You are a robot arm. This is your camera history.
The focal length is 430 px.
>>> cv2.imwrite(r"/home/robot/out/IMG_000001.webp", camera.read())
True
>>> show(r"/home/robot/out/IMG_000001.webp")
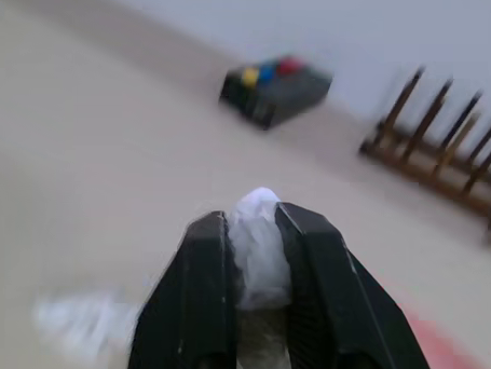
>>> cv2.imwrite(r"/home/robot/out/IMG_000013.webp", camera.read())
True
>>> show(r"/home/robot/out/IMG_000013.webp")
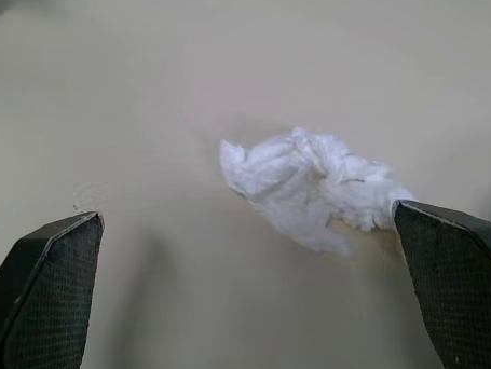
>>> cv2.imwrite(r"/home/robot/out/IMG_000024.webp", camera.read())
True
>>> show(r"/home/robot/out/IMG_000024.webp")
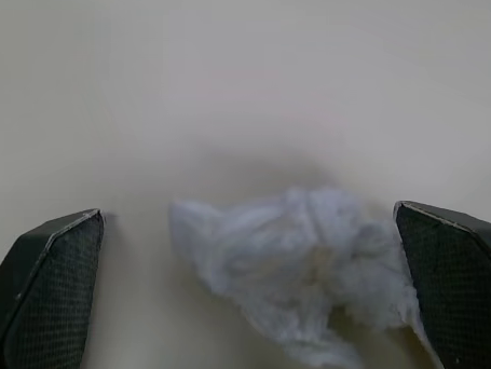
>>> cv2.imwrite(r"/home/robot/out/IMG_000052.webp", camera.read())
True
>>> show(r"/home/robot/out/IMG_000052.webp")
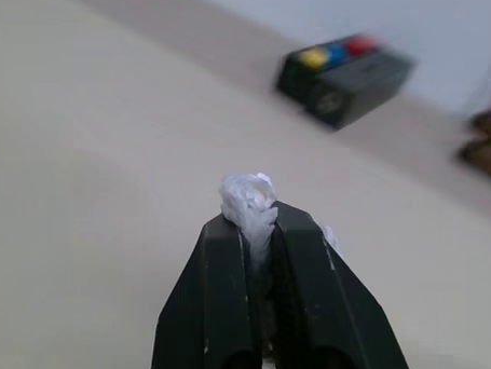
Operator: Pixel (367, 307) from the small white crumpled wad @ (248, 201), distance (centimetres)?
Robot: 3.0 cm.
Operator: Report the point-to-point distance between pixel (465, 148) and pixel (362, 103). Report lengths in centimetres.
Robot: 10.7 cm.
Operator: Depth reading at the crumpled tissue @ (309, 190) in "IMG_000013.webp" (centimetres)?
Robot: 13.1 cm.
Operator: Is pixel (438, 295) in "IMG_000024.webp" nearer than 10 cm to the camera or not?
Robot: Yes.
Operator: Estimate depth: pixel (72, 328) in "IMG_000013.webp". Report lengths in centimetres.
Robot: 7.4 cm.
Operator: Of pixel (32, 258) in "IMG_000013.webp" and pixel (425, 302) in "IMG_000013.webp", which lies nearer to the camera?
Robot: Pixel (32, 258) in "IMG_000013.webp".
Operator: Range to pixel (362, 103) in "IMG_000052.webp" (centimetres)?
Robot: 41.0 cm.
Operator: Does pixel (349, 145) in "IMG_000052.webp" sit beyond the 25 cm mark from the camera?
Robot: Yes.
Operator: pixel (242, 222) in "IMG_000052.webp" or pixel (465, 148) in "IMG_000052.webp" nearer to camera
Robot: Pixel (242, 222) in "IMG_000052.webp".
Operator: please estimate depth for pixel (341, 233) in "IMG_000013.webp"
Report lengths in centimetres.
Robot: 13.5 cm.
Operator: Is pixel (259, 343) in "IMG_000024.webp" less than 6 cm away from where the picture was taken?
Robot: No.
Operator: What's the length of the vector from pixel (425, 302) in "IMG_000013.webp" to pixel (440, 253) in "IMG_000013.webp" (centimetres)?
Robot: 1.2 cm.
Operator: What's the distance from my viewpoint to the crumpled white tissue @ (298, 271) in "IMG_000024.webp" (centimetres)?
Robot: 8.5 cm.
